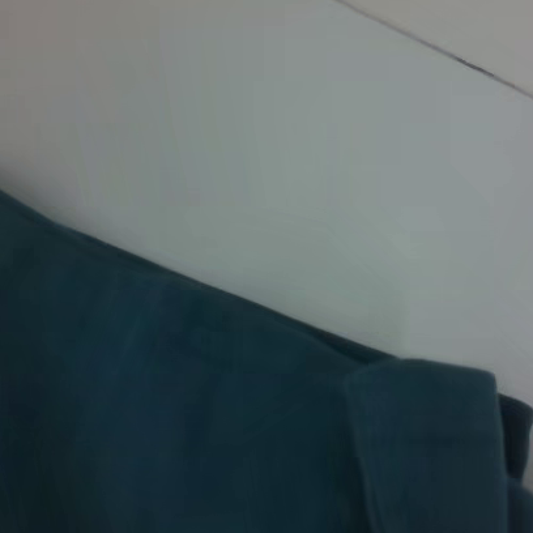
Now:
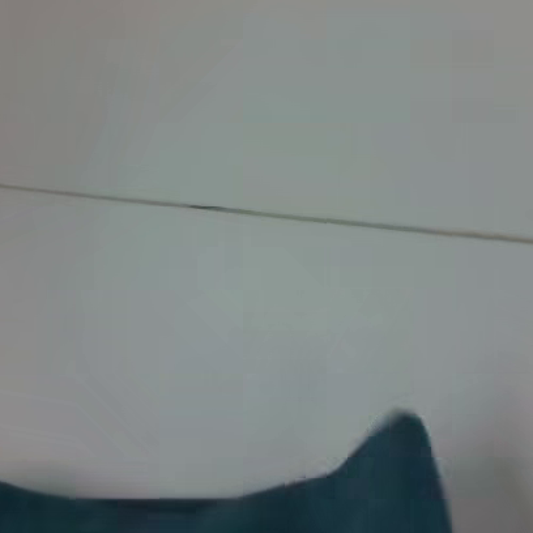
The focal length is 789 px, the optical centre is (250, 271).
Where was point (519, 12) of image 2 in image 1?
out of view
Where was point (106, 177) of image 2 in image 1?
[376, 3]
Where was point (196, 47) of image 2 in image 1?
out of view
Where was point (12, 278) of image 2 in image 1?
[263, 81]
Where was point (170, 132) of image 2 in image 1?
out of view
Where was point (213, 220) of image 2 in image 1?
[477, 91]
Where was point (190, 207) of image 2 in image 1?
[456, 68]
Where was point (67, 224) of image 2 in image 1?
[327, 41]
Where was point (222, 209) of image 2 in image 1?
[488, 83]
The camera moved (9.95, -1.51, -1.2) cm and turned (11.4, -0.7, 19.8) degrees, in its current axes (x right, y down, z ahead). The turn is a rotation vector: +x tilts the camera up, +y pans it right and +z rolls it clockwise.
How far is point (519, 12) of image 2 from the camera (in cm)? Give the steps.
Match in image 1: out of view, so can't triangulate
Estimated depth ≈ 44.5 cm
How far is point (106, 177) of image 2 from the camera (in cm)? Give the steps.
Match in image 1: (376, 3)
Lens distortion: small
Corrected for the turn = (376, 3) rotated by (-11.4, 0.7, -19.8) degrees = (312, 139)
Shift in x = 312 - 106 = 206 px
Pixels from centre = 312 - 250 = 62 px
Depth = (focal length * move right - pixels from centre * move ahead) / shift = (789 * 9.95 - 62 * (-1.2)) / 206 = (7850.55 - (-74.4)) / 206 = 7924.95 / 206 = 38.5 cm
